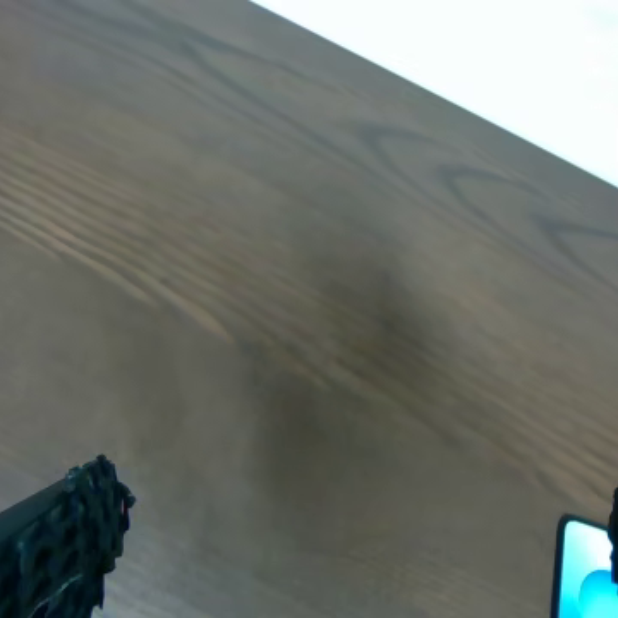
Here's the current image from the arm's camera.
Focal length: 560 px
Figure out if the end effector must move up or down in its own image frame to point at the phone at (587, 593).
down
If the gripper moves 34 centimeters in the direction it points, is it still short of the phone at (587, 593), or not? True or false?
false
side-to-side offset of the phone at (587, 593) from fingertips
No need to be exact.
right 15 centimeters
